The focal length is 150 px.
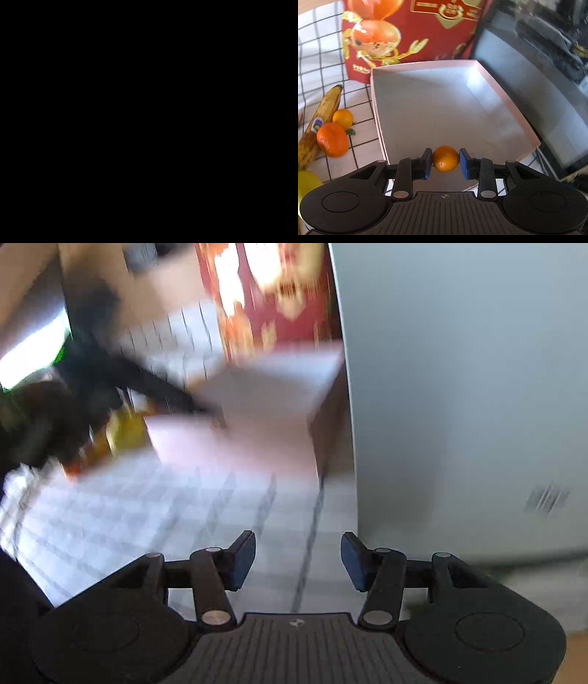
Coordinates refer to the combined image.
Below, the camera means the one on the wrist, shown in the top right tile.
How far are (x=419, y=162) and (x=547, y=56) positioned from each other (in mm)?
253

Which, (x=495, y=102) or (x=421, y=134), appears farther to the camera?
(x=495, y=102)

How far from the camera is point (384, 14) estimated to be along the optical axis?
15.8 cm

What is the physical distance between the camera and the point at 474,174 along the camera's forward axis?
95mm

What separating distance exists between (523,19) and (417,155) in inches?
13.26

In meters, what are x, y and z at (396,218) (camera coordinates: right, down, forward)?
(-0.018, 0.039, 0.045)

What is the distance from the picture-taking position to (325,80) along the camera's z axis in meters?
0.218

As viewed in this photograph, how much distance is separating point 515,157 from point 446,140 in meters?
0.117

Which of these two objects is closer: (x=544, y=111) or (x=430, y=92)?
(x=544, y=111)

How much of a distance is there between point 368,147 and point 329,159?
6.7cm

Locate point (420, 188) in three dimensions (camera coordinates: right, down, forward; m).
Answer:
(-0.028, 0.092, 0.173)

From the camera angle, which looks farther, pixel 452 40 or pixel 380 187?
pixel 452 40

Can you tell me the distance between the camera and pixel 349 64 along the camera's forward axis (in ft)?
0.742

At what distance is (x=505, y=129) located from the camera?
0.774 feet

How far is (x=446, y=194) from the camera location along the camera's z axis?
0.062 m

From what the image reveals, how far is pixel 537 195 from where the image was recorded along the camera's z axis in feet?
0.171

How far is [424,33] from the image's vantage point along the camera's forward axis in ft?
0.656
